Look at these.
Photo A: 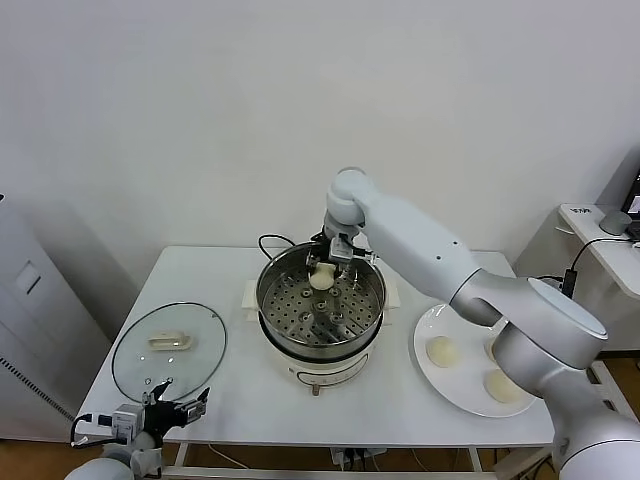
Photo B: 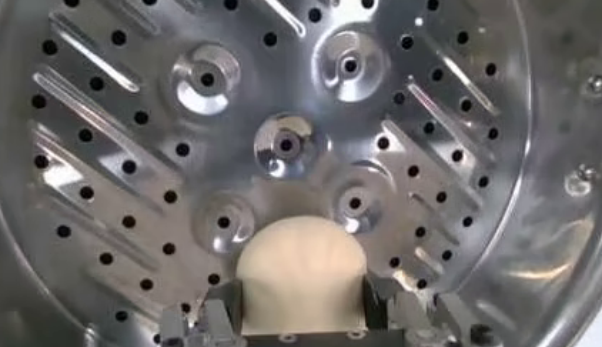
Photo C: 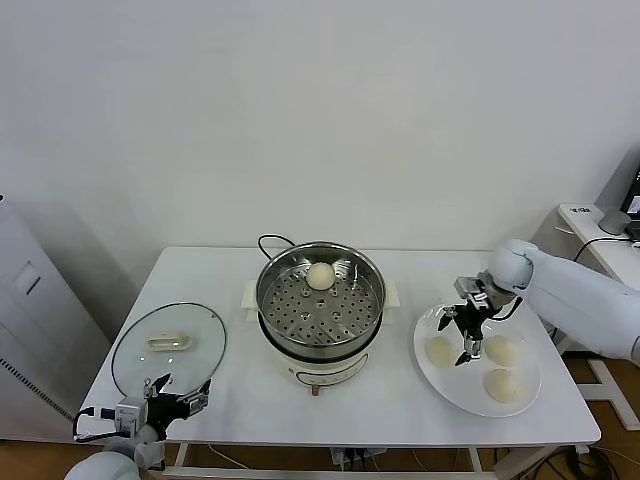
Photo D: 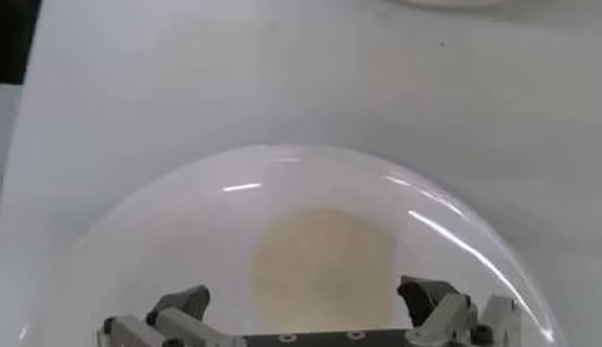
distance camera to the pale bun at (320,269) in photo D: 28.1cm.
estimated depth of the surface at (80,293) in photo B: 23.6cm.
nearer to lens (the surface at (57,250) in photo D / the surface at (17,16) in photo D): The surface at (57,250) in photo D.
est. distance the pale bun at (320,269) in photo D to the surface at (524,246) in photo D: 13.1cm.
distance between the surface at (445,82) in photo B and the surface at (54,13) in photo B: 19.4cm.
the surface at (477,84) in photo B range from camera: 26.0cm.
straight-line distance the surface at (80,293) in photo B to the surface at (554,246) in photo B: 24.7cm.
